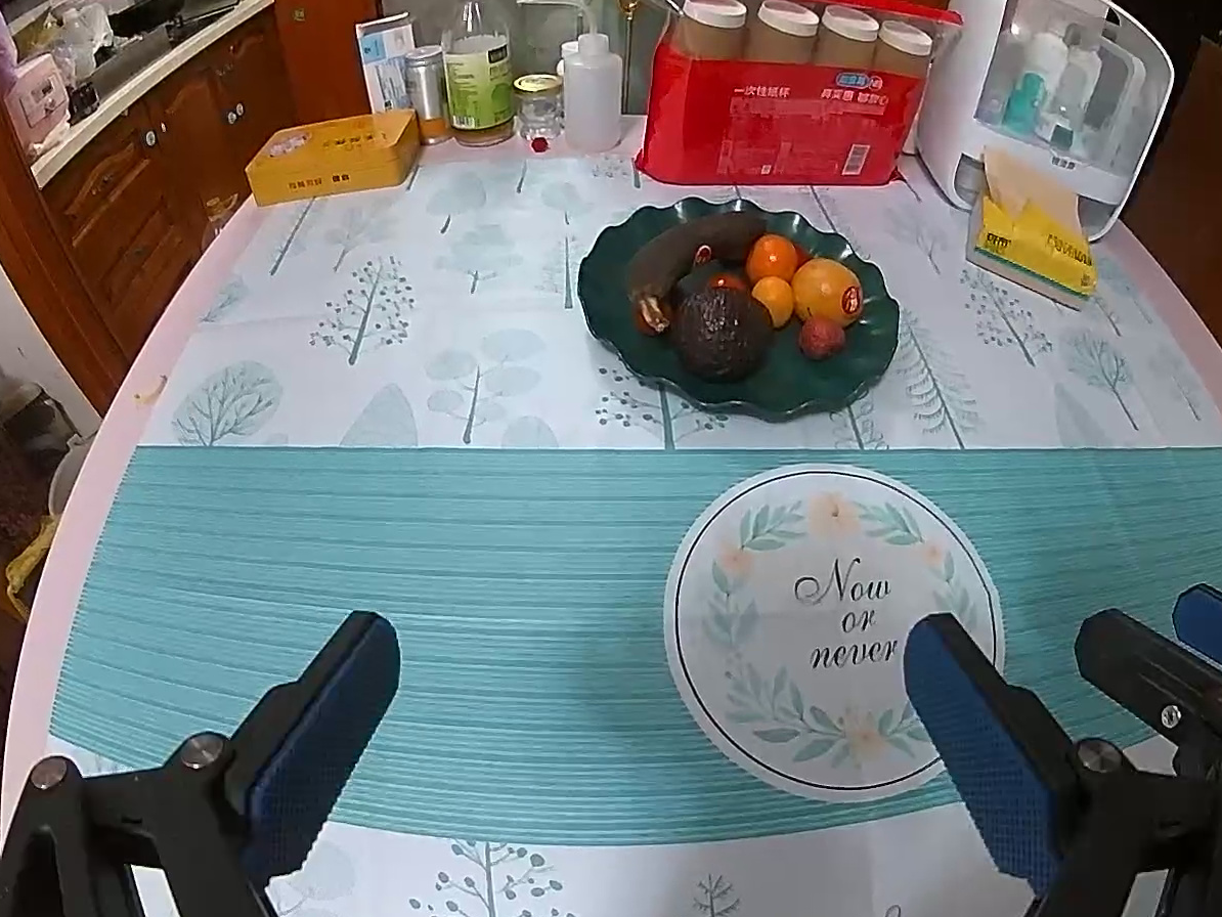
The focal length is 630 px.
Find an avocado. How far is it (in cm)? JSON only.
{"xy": [725, 330], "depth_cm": 38.2}
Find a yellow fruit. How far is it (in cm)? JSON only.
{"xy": [827, 288], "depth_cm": 42.8}
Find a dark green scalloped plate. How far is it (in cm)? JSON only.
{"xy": [792, 385], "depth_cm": 42.4}
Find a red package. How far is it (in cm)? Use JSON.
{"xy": [725, 122], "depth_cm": 52.3}
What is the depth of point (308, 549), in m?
0.334
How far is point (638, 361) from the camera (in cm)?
40.5
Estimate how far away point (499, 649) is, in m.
0.308
